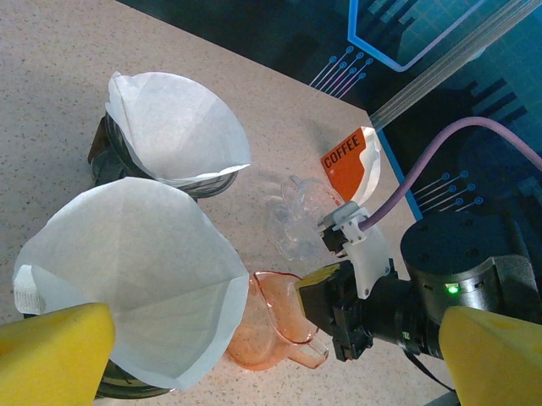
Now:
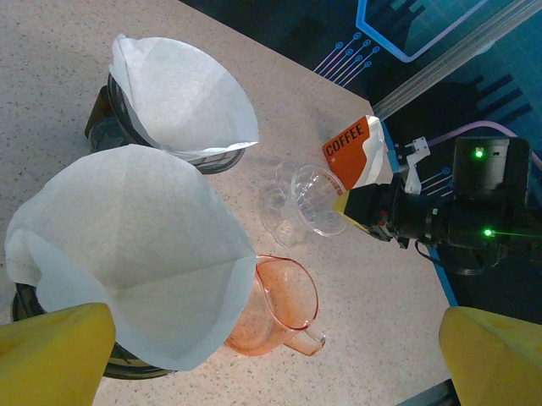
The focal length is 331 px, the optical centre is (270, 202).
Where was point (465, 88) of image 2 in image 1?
[460, 94]
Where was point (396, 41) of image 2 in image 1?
[389, 52]
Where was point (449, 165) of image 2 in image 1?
[449, 171]
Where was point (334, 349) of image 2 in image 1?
[338, 361]
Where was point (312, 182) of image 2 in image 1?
[312, 196]
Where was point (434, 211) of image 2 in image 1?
moved
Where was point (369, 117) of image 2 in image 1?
[365, 129]
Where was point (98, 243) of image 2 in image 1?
[100, 269]
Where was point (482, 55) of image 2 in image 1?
[474, 61]
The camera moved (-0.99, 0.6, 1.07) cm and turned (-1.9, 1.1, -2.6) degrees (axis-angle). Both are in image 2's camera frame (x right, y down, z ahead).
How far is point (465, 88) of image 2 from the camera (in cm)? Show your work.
In image 1: (460, 94)
Lens distortion: small
Corrected for the turn = (460, 94) rotated by (1.9, -1.1, 2.6) degrees = (459, 92)
Shift in x = 459 - 465 = -6 px, too small to triangulate
Depth ≈ 81.0 cm
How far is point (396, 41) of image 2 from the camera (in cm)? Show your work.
In image 1: (389, 52)
Lens distortion: small
Corrected for the turn = (389, 52) rotated by (1.9, -1.1, 2.6) degrees = (391, 45)
Shift in x = 391 - 396 = -5 px, too small to triangulate
Depth ≈ 77.1 cm
